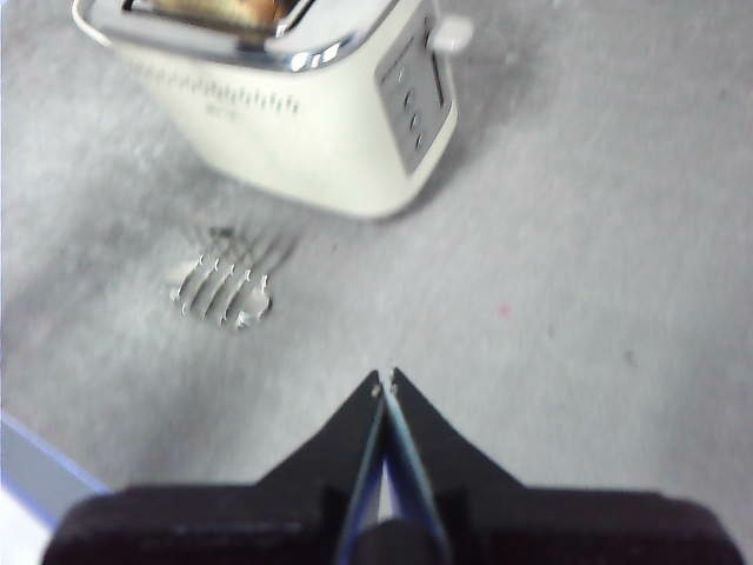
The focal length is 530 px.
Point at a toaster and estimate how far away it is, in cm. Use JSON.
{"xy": [299, 101], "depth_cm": 33.9}
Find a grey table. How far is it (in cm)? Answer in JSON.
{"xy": [587, 294], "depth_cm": 39.1}
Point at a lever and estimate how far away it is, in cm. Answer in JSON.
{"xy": [453, 33], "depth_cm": 35.7}
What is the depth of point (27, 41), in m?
0.775
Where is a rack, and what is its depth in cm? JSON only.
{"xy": [224, 287], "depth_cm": 47.5}
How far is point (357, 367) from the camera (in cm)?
40.9
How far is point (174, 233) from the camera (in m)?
0.523
